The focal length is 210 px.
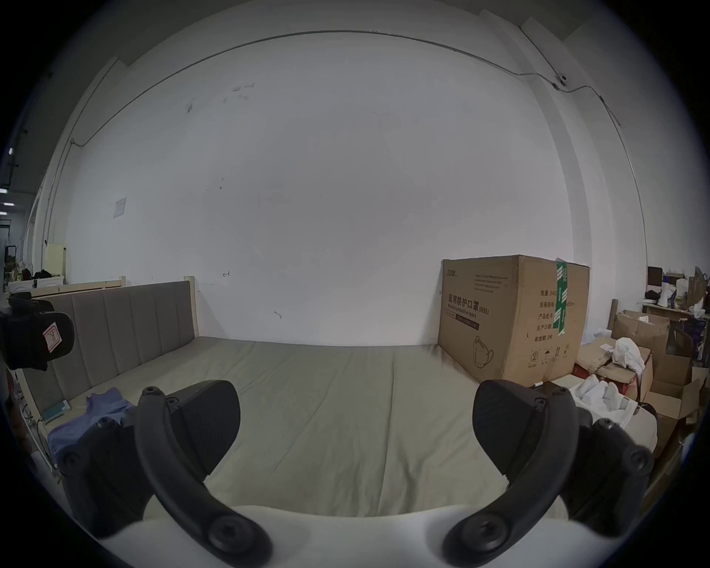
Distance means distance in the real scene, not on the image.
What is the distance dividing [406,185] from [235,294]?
1.18m

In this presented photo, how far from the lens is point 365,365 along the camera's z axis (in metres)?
0.88

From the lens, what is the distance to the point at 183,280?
108.3cm

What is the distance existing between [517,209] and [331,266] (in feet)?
4.28

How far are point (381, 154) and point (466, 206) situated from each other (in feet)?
1.97

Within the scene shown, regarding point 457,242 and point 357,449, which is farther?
point 457,242

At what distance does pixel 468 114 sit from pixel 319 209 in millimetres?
1309

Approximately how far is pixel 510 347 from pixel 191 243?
5.618 feet

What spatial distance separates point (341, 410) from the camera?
558 millimetres

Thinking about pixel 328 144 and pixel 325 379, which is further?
pixel 328 144

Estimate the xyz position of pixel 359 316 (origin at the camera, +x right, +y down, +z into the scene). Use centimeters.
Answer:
(2.6, 17.5, 114.3)

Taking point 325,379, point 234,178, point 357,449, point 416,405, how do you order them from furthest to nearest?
1. point 234,178
2. point 325,379
3. point 416,405
4. point 357,449

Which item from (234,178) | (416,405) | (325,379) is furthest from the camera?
(234,178)

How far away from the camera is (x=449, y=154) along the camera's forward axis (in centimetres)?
107.8

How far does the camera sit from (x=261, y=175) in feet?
3.49

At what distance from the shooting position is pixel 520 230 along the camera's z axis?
110.9 centimetres

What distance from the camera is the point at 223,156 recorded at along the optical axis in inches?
40.88

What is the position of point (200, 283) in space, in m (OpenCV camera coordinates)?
(-0.972, -0.008, 1.091)

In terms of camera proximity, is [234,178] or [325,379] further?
[234,178]

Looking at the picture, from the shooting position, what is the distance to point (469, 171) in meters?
1.09

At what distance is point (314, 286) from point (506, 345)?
93.3cm

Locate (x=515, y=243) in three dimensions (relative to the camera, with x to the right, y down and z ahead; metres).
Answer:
(1.065, -0.271, 1.116)

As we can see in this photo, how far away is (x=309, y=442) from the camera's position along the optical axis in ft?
1.36
